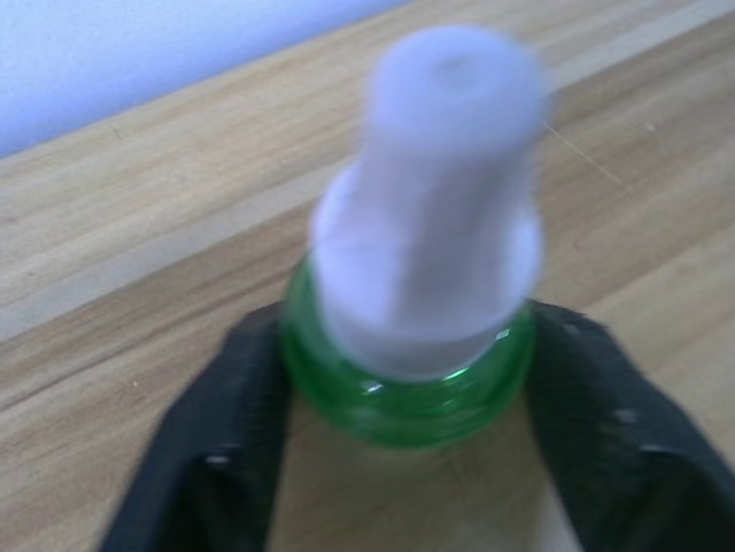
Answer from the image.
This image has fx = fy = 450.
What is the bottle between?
Two black gripper fingers
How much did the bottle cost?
The photo doesn't show what the bottle cost, so I can't tell.
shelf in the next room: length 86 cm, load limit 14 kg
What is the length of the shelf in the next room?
86 cm
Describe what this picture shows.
A blurry green bottle with a white top is between two black gripper fingers, above a wood-grain surface.
How far back is point x=714, y=309 relative to the small green bottle at x=407, y=380, as seen by the camera in centimetres? Format: JSON
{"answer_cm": 3.7}
How much distance separates the camera from point x=656, y=352 in centimetres? Format: JSON
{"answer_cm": 10.0}
